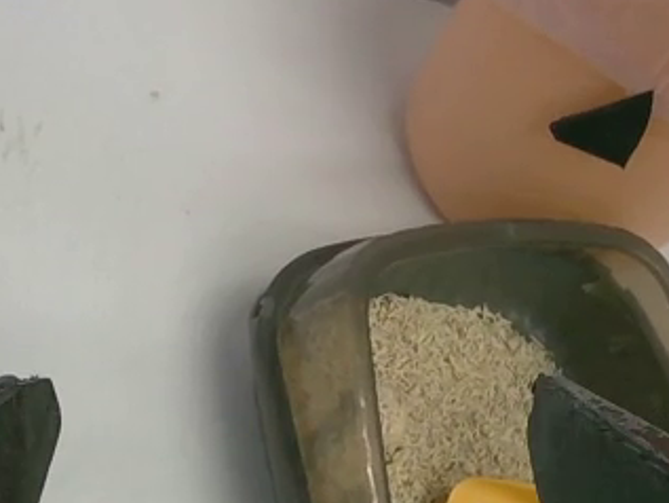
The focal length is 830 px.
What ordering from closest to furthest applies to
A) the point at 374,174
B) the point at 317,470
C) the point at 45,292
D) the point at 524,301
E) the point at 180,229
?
the point at 317,470 < the point at 45,292 < the point at 180,229 < the point at 524,301 < the point at 374,174

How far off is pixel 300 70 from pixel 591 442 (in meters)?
0.50

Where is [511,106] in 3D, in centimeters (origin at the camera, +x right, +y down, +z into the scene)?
(9.9, -8.1, 47.6)

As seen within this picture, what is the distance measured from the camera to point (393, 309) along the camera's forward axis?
0.49 metres

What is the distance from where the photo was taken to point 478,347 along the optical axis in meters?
0.51

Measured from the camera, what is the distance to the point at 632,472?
0.342ft

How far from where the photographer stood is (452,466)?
0.46 metres

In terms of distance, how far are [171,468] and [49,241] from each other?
13.9cm

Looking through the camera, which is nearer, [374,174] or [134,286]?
[134,286]

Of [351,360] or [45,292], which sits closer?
[351,360]

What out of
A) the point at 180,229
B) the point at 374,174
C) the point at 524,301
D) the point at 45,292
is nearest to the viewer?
the point at 45,292

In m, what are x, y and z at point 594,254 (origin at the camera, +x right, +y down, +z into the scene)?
(0.140, 0.002, 0.456)

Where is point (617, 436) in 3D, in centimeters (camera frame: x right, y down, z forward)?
(3.8, 2.5, 11.1)

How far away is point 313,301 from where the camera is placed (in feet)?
1.24

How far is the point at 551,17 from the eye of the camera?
0.43 metres

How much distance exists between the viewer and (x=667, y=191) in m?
0.47

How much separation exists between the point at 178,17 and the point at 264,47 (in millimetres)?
63

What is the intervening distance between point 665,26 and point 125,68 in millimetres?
314

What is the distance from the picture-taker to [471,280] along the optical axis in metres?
0.50

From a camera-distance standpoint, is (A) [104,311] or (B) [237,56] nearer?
(A) [104,311]

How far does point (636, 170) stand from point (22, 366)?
0.34 metres

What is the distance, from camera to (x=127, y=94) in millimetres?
515

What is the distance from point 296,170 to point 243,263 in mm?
86
